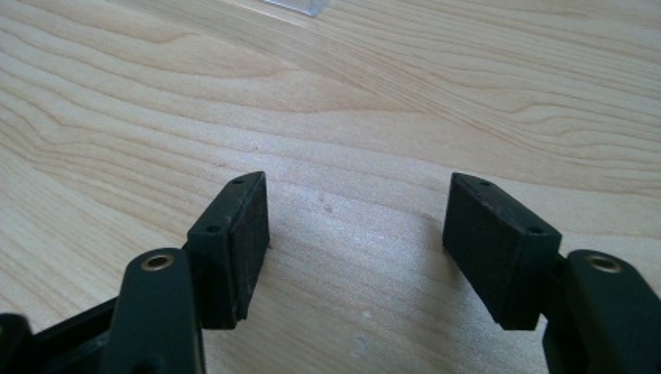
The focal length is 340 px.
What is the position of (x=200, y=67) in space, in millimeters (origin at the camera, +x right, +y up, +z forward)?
(-56, 52, 146)

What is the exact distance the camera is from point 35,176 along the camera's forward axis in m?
0.121

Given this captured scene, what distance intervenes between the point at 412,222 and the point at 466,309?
0.031m

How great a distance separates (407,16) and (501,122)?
71mm

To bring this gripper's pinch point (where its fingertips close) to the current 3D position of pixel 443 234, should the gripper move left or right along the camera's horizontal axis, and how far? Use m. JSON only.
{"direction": "right", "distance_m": 0.028}

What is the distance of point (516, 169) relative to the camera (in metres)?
0.122

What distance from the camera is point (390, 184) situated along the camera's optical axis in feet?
0.391

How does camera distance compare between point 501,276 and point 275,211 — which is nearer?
point 501,276

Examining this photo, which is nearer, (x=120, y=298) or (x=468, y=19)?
(x=120, y=298)

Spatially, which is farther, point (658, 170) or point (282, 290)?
point (658, 170)

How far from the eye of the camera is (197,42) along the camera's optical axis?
0.505 ft

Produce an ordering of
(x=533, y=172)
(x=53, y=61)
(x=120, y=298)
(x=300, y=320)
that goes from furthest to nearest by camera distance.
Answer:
(x=53, y=61)
(x=533, y=172)
(x=300, y=320)
(x=120, y=298)

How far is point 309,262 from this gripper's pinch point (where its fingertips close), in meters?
0.024

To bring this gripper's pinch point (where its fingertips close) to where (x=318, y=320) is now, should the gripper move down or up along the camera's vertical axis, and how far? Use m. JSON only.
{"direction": "down", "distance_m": 0.032}

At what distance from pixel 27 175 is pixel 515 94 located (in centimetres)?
19.0

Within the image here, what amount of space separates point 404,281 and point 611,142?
99 millimetres

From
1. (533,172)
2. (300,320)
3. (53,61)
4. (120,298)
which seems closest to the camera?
(120,298)

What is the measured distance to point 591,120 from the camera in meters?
0.133

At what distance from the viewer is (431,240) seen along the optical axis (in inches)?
4.30

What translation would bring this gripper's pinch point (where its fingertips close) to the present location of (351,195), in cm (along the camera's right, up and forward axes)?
(-0.1, 0.3, 0.5)

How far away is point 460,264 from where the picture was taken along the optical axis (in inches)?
3.79

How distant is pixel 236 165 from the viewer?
123mm

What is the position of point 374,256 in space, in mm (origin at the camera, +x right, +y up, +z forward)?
(14, -22, 107)

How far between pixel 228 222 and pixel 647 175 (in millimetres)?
145

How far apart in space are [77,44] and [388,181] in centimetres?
15.4

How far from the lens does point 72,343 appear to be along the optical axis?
0.061 meters

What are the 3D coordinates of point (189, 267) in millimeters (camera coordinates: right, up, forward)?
(-26, -15, 62)
